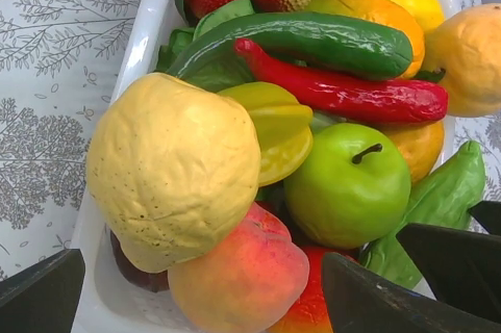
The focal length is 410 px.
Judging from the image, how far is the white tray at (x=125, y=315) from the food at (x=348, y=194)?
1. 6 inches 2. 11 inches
1. 6 inches

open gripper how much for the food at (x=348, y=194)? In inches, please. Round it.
3 inches.

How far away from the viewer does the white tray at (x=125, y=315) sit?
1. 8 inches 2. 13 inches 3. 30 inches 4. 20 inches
1. 8 inches

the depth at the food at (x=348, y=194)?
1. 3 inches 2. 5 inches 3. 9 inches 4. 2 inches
3. 9 inches

